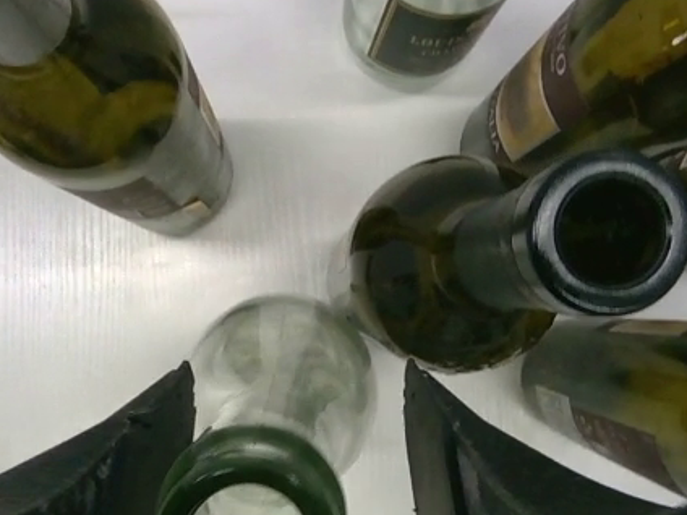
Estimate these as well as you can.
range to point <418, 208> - 20.1 centimetres
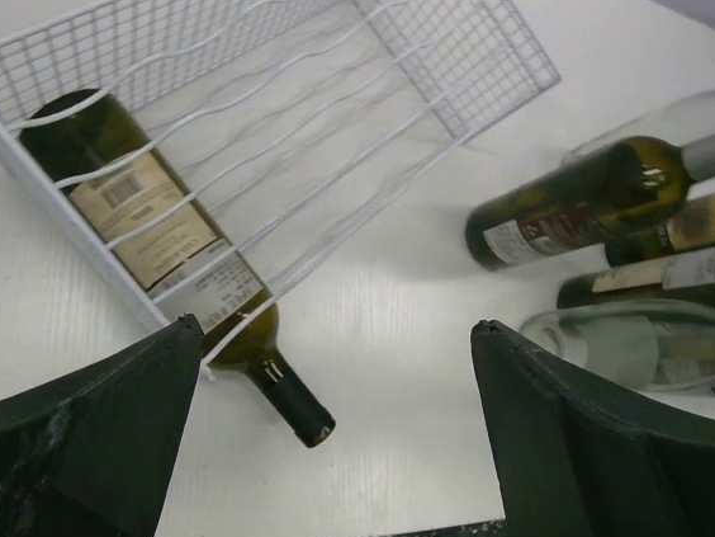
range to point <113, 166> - 29.5 centimetres
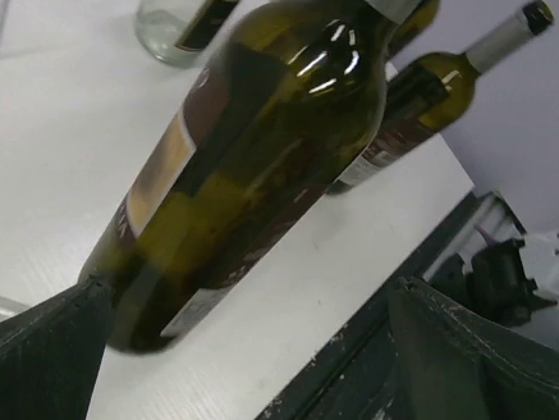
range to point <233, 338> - 46.1 centimetres
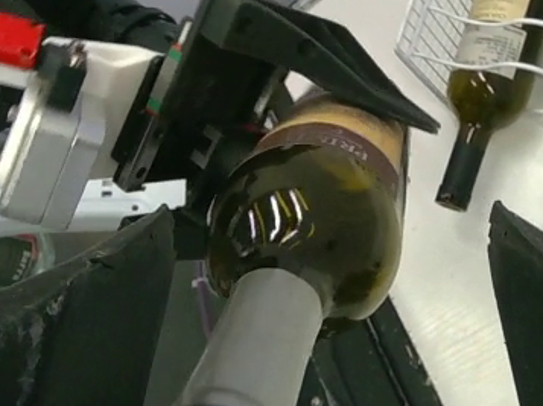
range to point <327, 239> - 19.8 centimetres
